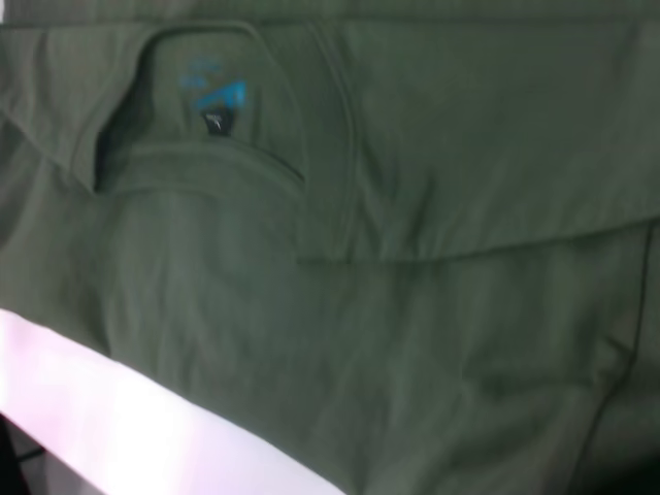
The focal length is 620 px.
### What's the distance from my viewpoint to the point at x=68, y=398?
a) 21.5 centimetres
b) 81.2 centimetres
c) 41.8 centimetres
c) 41.8 centimetres

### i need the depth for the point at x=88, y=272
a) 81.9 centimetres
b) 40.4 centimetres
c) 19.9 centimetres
b) 40.4 centimetres

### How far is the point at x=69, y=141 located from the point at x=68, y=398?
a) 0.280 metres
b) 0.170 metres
b) 0.170 metres

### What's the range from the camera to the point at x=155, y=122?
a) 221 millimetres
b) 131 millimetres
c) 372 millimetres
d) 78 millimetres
c) 372 millimetres

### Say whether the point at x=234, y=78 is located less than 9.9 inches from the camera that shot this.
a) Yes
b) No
b) No

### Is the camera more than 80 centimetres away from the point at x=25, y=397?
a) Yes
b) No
b) No

